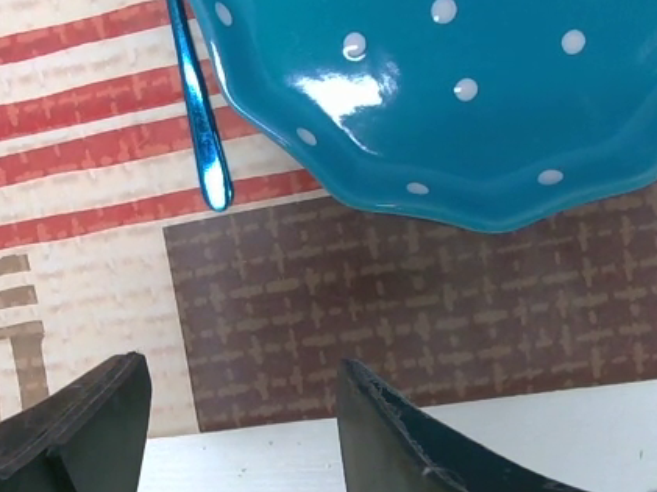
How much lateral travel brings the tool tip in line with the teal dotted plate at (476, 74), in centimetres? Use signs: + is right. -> 7.9
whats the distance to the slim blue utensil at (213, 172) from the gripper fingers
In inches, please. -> 4.0
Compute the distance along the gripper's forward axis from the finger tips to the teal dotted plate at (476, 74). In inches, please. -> 4.2
